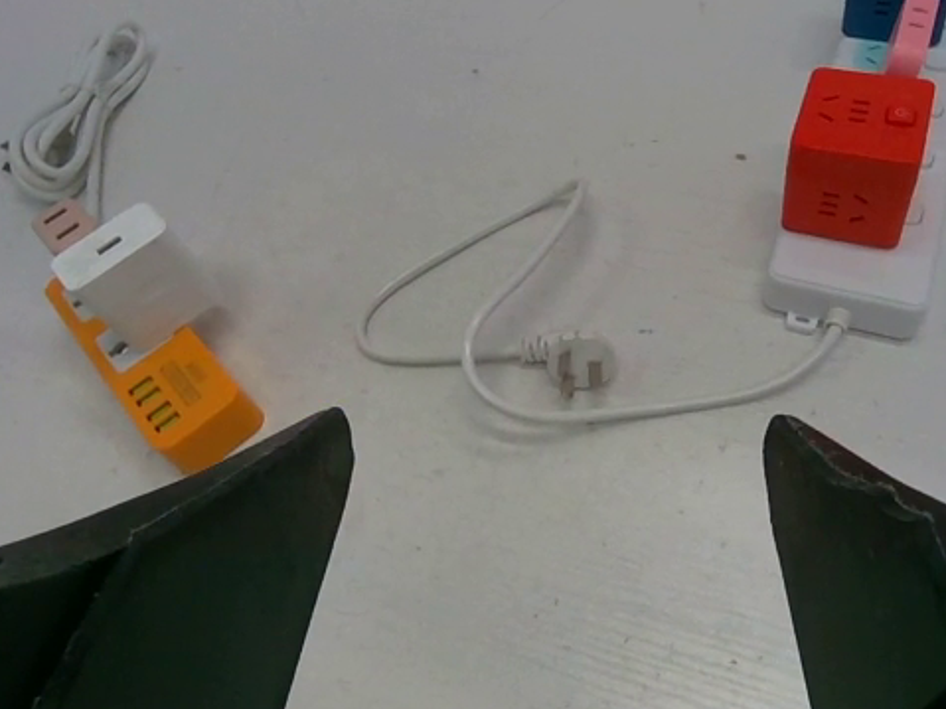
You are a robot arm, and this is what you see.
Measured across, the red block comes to 5.7 cm.
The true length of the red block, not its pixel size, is 8.1 cm.
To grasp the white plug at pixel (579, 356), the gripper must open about 3.4 cm.
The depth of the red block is 34.7 cm.
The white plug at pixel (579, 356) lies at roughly 38.6 cm from the camera.
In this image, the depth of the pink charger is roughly 39.1 cm.
